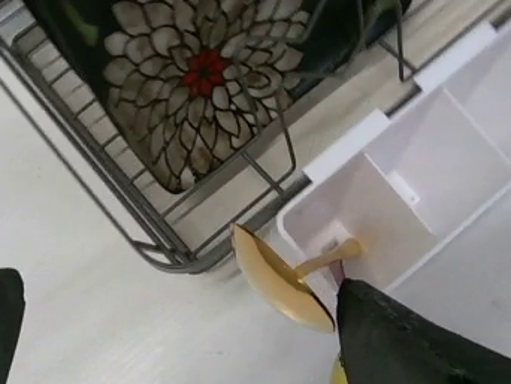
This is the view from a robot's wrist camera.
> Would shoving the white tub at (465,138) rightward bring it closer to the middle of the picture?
no
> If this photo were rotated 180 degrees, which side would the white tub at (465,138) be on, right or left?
left
